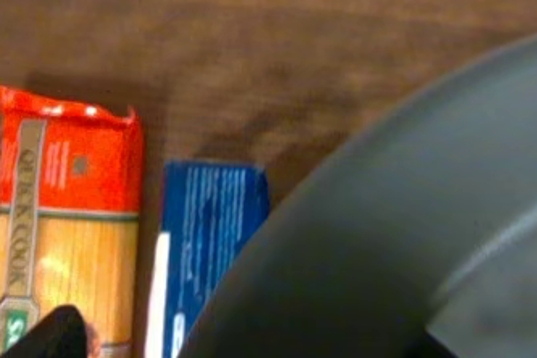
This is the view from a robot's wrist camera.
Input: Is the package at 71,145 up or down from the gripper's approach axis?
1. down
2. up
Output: 1
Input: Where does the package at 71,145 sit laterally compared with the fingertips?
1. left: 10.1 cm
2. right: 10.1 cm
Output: 1
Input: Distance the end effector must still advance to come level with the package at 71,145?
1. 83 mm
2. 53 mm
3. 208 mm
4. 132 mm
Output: 3
